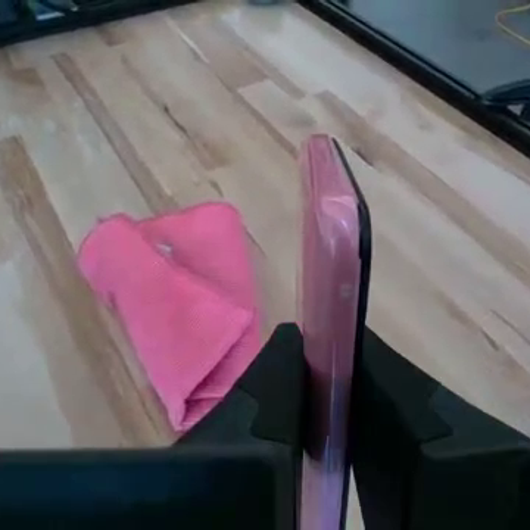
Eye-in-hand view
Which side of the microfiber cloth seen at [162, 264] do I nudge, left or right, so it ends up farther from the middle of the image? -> right
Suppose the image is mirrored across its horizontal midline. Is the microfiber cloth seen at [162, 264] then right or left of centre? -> left
